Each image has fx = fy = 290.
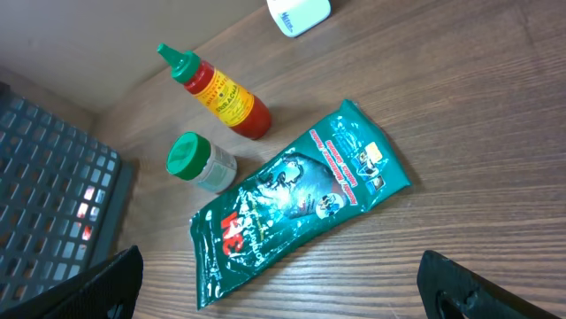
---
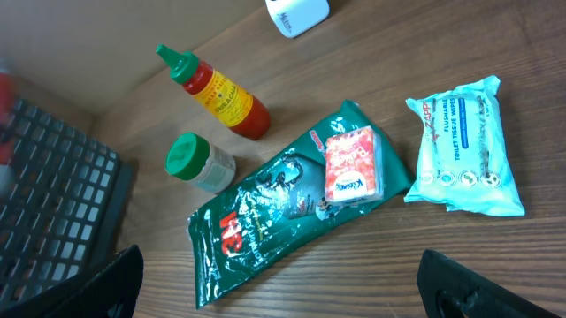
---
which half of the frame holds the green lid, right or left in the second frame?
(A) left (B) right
(A)
